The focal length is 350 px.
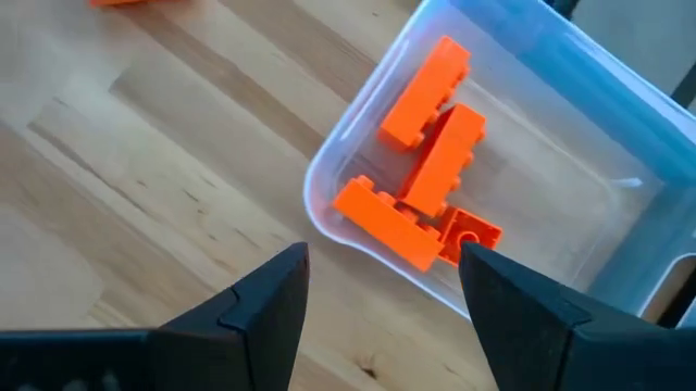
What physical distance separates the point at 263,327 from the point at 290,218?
6.35 inches

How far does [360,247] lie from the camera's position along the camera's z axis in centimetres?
23.2

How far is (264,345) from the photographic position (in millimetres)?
70

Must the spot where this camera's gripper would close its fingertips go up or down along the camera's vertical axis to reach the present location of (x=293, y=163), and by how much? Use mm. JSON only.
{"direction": "up", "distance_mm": 40}

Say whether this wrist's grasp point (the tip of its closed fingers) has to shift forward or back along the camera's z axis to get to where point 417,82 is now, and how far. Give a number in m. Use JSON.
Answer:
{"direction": "forward", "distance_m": 0.090}

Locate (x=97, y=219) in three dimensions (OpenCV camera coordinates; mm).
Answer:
(-160, 15, 217)

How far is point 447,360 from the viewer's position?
0.237 m

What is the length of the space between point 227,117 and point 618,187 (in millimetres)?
270

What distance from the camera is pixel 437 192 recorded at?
20.0 centimetres

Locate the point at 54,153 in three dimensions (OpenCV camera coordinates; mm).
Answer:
(-185, -26, 215)

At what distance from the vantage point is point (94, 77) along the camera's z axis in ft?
0.709

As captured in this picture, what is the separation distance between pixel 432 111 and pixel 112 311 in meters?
0.231

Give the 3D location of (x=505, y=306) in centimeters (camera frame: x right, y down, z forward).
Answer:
(3.4, 2.5, 7.9)

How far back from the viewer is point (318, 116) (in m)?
0.228

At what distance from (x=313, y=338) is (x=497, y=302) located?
173 mm

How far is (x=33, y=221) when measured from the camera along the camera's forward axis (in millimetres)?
214

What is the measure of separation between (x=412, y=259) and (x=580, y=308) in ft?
0.450

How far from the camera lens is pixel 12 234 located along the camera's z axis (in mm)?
213

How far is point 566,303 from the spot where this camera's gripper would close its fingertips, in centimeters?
5.2

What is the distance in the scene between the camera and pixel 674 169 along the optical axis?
9.16 inches

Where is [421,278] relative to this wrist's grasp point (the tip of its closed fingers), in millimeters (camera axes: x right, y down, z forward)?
(34, 36, 126)

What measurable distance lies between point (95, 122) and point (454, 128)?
21.8 centimetres
